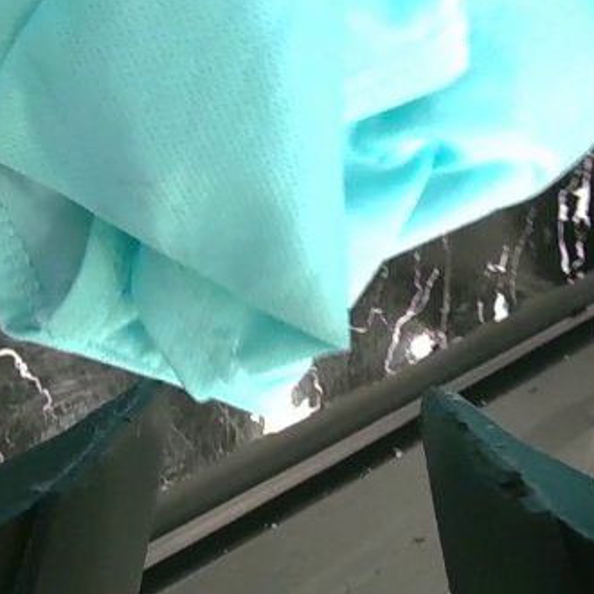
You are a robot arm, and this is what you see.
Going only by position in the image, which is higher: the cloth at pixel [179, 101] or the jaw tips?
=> In the image, the cloth at pixel [179, 101] appears higher than the jaw tips.
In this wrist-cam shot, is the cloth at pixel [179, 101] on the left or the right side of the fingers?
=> Left, no doubt.
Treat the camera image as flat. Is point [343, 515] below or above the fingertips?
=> Point [343, 515] appears below the fingertips in the camera image.
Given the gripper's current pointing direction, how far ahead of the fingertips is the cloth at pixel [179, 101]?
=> 3.3 centimeters in the pointing direction.
